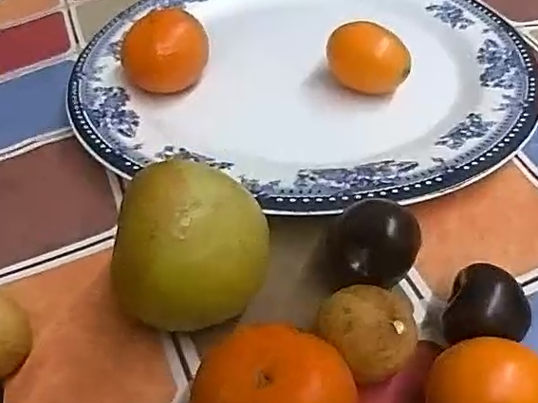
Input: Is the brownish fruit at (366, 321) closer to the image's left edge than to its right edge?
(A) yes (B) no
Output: (B)
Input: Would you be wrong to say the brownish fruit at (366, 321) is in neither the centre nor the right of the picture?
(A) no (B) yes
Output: (B)
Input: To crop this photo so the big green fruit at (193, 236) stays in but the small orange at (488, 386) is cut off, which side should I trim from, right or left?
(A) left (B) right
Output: (B)
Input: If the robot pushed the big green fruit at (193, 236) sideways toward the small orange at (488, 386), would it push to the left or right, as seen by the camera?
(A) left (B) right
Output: (B)
